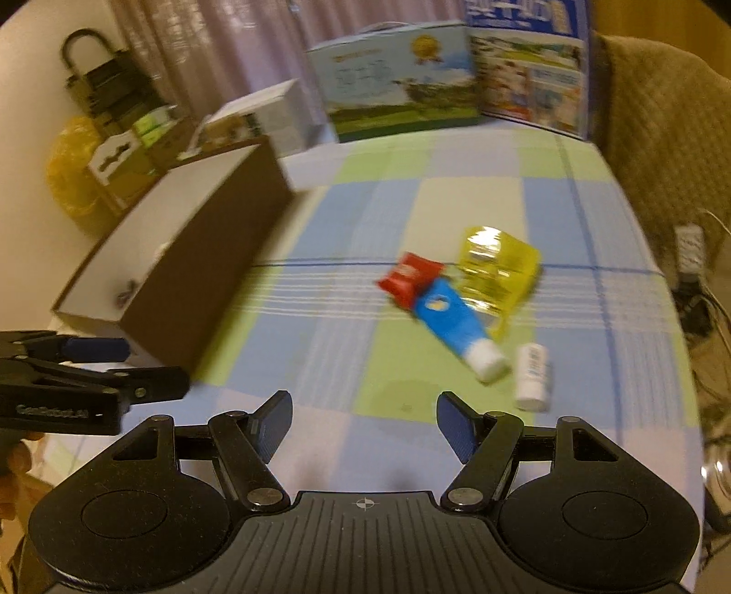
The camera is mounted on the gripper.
Tell me if the surface at (x=345, y=460) is farther away than the surface at (x=496, y=100). nope
Judging from the image, how far is the surface at (x=194, y=405) from the surface at (x=496, y=100)? No need to be exact. around 27 inches
Is the surface at (x=77, y=261) nearer than 100 inches to the camera or not? yep
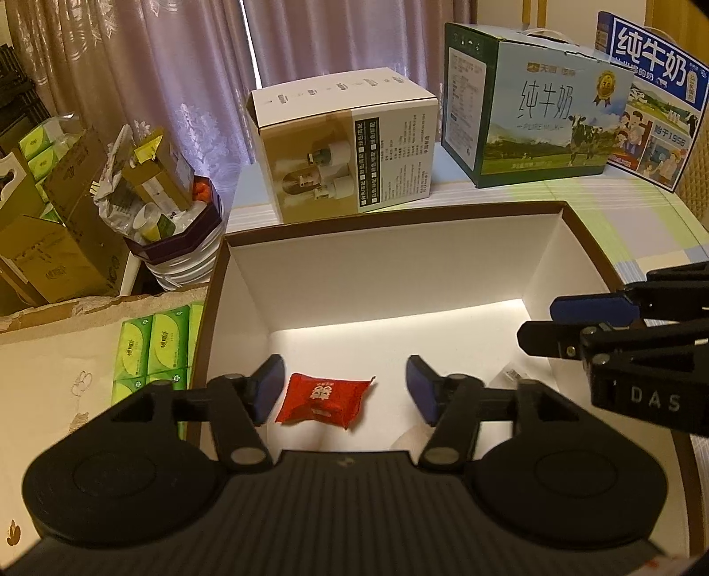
Tell me if the surface at (x=493, y=194) is farther away than the surface at (x=534, y=95). yep
Judging from the image, how far is the surface at (x=493, y=194) from the surface at (x=148, y=275)? No need to be exact. around 37 inches
Is the surface at (x=157, y=68) nearer than 72 inches to the camera or not? yep
